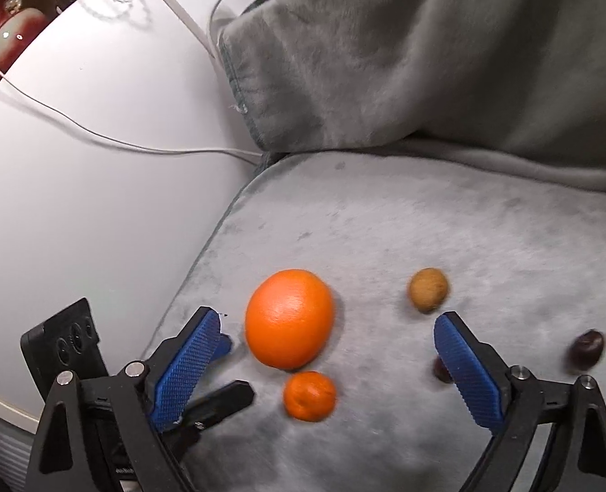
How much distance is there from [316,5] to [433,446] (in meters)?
0.312

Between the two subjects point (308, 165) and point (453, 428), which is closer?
point (453, 428)

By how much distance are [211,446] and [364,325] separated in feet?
0.602

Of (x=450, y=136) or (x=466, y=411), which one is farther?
(x=450, y=136)

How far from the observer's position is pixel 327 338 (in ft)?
0.637

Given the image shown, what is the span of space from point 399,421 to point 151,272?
332 millimetres

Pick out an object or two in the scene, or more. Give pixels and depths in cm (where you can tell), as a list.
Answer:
- cable (118, 144)
- small mandarin (310, 396): 16.2 cm
- brown longan (429, 296): 16.0 cm

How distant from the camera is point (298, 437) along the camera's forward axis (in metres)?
0.171

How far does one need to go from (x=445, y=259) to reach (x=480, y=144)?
0.383ft

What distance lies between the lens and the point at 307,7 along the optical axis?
0.530 ft

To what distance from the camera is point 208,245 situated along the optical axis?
1.219 ft

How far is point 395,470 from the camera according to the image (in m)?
0.125

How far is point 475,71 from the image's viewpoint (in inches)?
5.28

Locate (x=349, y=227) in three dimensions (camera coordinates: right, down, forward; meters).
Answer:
(0.042, -0.017, 0.249)

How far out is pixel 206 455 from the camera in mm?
195

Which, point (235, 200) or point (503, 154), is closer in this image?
point (503, 154)

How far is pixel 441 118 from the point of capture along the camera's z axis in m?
0.197

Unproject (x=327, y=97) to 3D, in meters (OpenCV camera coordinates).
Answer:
(0.023, -0.149, 0.251)
